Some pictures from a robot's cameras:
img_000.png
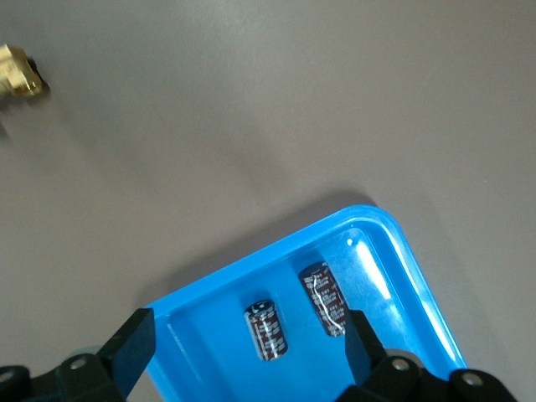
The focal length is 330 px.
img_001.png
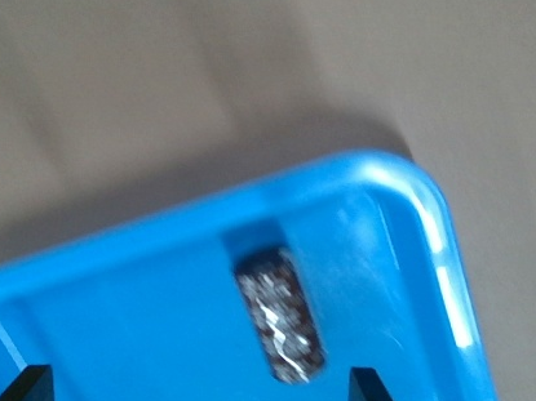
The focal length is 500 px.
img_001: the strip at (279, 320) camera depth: 22.6 cm
